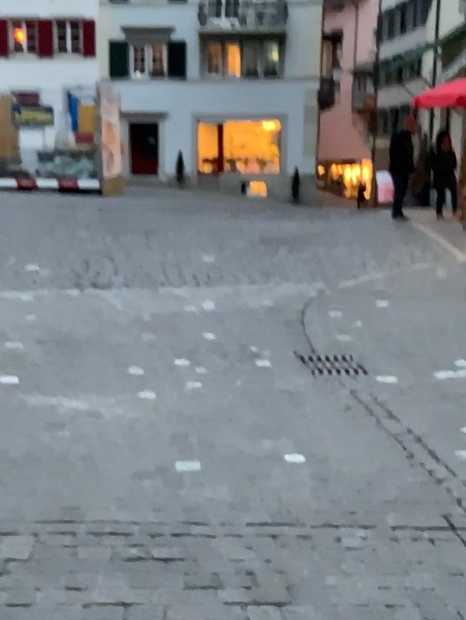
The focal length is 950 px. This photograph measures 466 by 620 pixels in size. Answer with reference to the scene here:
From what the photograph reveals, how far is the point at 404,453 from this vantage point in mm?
4279

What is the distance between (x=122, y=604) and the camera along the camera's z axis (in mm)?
2727

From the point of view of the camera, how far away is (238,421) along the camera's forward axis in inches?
179

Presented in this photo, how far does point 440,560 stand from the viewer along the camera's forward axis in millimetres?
3167

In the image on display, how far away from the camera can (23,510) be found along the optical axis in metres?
3.44

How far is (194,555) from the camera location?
3110 millimetres

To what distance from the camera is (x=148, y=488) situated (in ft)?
12.3
